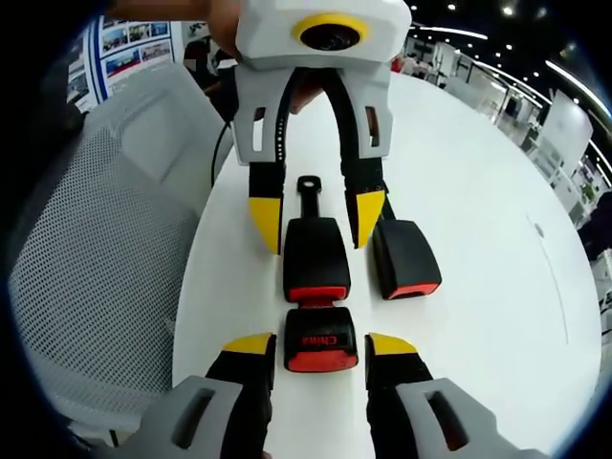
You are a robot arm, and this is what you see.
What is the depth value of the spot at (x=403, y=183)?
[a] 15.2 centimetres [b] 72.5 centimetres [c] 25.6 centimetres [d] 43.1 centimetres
c
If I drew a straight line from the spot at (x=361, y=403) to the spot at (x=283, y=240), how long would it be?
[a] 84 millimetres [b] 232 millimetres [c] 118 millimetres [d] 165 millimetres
d
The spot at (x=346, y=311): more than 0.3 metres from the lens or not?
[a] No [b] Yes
a
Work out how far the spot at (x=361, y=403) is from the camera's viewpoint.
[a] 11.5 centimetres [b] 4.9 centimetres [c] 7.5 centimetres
a
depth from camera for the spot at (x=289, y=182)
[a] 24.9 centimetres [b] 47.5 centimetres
a
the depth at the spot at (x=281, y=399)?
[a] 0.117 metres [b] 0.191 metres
a
